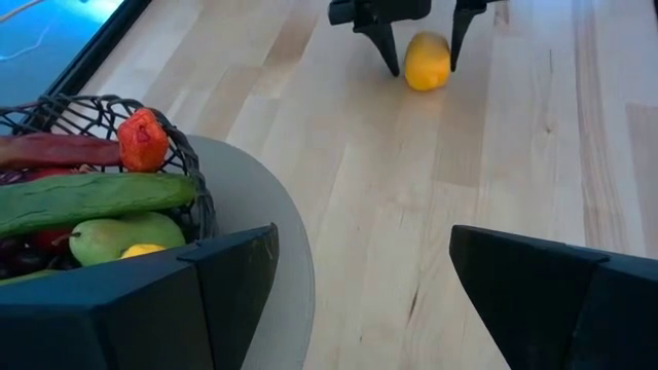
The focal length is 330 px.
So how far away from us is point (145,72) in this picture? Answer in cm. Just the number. 45.8
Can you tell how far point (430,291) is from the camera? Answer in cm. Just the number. 28.6
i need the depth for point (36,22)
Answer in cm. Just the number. 52.5
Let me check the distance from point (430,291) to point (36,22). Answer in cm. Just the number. 70.0
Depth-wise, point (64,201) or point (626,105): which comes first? point (64,201)
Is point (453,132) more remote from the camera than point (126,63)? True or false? False
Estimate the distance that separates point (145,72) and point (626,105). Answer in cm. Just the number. 59.2
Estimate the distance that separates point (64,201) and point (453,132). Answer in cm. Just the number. 35.6
